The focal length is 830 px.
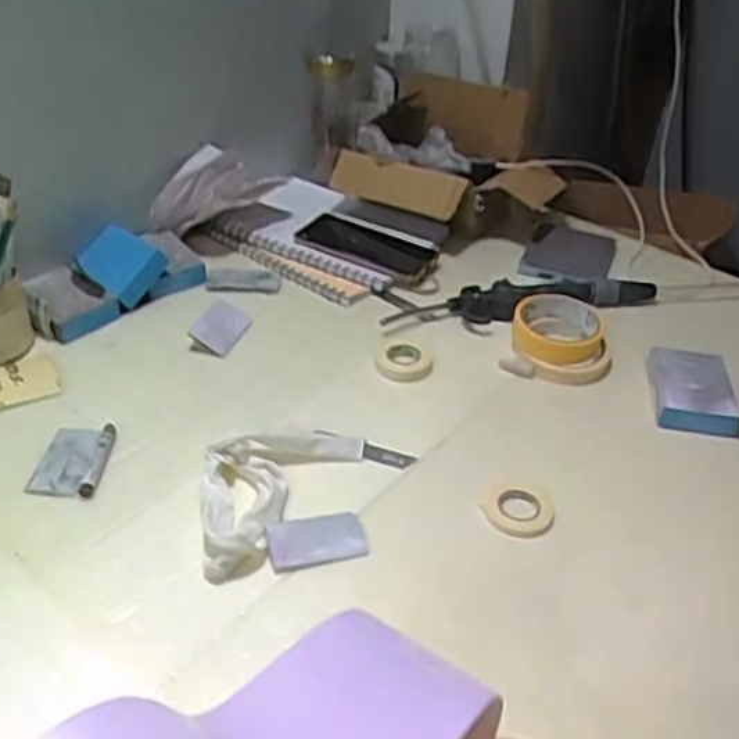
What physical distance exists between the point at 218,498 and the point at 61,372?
237mm

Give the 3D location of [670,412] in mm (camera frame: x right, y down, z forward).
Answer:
(264, 38, 727)

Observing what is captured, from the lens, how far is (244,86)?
40.86 inches

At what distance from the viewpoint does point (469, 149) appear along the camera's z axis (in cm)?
101.6

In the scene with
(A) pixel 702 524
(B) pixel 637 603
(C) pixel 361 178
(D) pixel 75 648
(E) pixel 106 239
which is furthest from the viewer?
(C) pixel 361 178

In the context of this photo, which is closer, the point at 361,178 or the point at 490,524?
the point at 490,524

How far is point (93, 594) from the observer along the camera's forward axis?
1.915ft

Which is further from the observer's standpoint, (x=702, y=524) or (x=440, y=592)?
(x=702, y=524)

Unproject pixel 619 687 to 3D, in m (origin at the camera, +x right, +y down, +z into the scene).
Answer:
(0.165, 0.210, 0.549)

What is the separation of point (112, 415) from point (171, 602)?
0.209 m

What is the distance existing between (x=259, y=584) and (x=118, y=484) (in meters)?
0.154

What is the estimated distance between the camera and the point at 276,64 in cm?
99.5

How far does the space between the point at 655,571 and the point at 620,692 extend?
112mm

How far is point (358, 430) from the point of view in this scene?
72.5 cm

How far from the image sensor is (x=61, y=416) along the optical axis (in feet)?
2.392

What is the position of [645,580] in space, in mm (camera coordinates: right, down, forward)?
(206, 157, 619)

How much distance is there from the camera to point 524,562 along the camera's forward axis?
624 mm

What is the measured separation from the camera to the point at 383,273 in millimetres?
898

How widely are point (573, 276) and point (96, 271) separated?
0.499m

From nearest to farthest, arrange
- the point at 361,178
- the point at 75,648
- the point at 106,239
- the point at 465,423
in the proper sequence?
the point at 75,648
the point at 465,423
the point at 106,239
the point at 361,178

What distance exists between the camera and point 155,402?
74.0cm

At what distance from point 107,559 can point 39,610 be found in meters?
0.061
